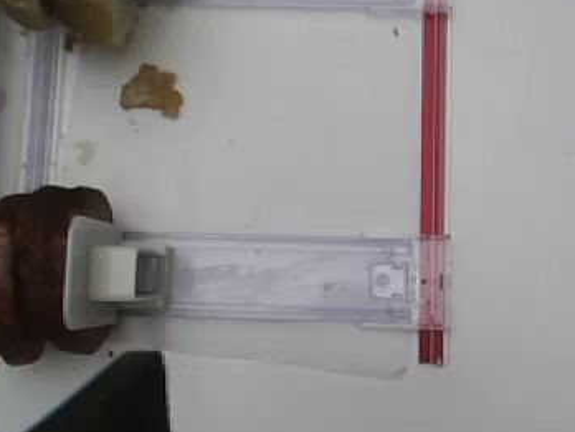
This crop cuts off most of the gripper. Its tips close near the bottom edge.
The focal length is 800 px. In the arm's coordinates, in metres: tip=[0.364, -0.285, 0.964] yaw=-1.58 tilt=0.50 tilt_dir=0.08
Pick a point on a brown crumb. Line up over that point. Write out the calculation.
Brown crumb: pixel (152, 90)
Where the gripper would land: (400, 335)
Offset right in the image ≈ -0.105 m
Offset up in the image ≈ 0.101 m
Image right, in the arm's axes = (cos(yaw), sin(yaw)) = (cos(-1.58), sin(-1.58)) = (-0.009, -1.000)
Image up, in the arm's axes = (-sin(yaw), cos(yaw)) = (1.000, -0.009)
Move = offset right × image right + offset up × image up = -0.105 × (-0.009, -1.000) + 0.101 × (1.000, -0.009) = (0.102, 0.104) m
New position = tip + move = (0.364, -0.285) + (0.102, 0.104) = (0.466, -0.181) m
Length of the move = √(0.102² + 0.104²) = 0.146 m
Lined up already (within 0.02 m)? 0.146 ≥ 0.02, so no
